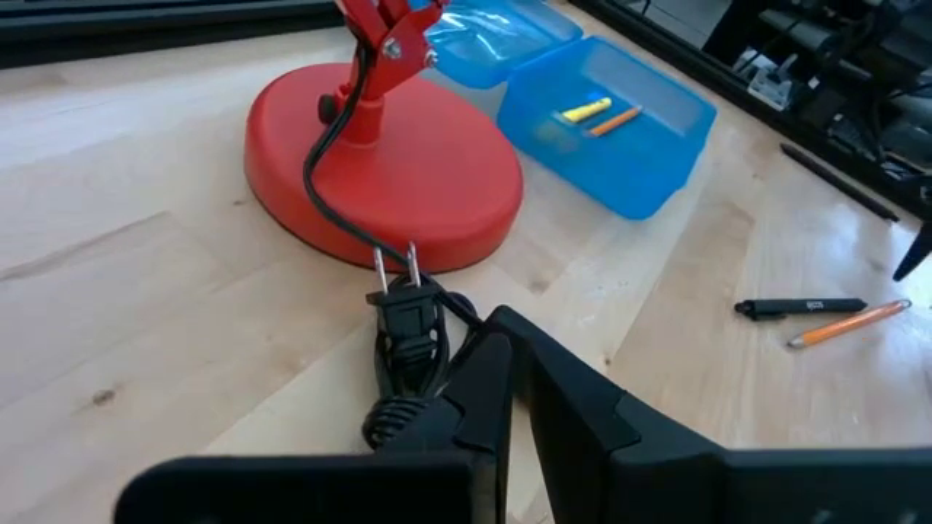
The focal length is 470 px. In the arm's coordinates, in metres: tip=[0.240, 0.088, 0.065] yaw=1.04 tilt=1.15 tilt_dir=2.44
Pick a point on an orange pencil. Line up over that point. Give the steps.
Orange pencil: at (889, 310)
Where the gripper would land: (415, 471)
Gap right in the picture: about 0.365 m
Gap up in the picture: about 0.167 m
Picture right, in the arm's axes = (cos(yaw), sin(yaw)) = (cos(1.04), sin(1.04)) = (0.506, 0.862)
Picture up, in the arm's axes = (-sin(yaw), cos(yaw)) = (-0.862, 0.506)
Move = gap right * picture right + gap up * picture up = 0.365 * (0.506, 0.862) + 0.167 * (-0.862, 0.506) = (0.041, 0.399) m
New position = tip + move = (0.240, 0.088) + (0.041, 0.399) = (0.281, 0.487) m
Length of the move = sqrt(0.041^2 + 0.399^2) = 0.401 m
Lined up already (within 0.02 m)? 0.401 >= 0.02, so no
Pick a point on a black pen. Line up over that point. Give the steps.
Black pen: at (762, 310)
Where the gripper would land: (415, 471)
Gap right in the picture: about 0.212 m
Gap up in the picture: about 0.123 m
Picture right, in the arm's axes = (cos(yaw), sin(yaw)) = (cos(1.04), sin(1.04)) = (0.506, 0.862)
Picture up, in the arm's axes = (-sin(yaw), cos(yaw)) = (-0.862, 0.506)
Move = gap right * picture right + gap up * picture up = 0.212 * (0.506, 0.862) + 0.123 * (-0.862, 0.506) = (0.001, 0.245) m
New position = tip + move = (0.240, 0.088) + (0.001, 0.245) = (0.241, 0.333) m
Length of the move = sqrt(0.001^2 + 0.245^2) = 0.245 m
Lined up already (within 0.02 m)? 0.245 >= 0.02, so no
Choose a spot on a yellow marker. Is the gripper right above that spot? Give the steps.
Yellow marker: at (593, 108)
Where the gripper would land: (415, 471)
Gap right in the picture: about 0.127 m
Gap up in the picture: about 0.319 m
Picture right, in the arm's axes = (cos(yaw), sin(yaw)) = (cos(1.04), sin(1.04)) = (0.506, 0.862)
Picture up, in the arm's axes = (-sin(yaw), cos(yaw)) = (-0.862, 0.506)
Move = gap right * picture right + gap up * picture up = 0.127 * (0.506, 0.862) + 0.319 * (-0.862, 0.506) = (-0.211, 0.271) m
New position = tip + move = (0.240, 0.088) + (-0.211, 0.271) = (0.029, 0.359) m
Length of the move = sqrt((-0.211)^2 + 0.271^2) = 0.343 m
Lined up (within 0.02 m)? 0.343 >= 0.02, so no
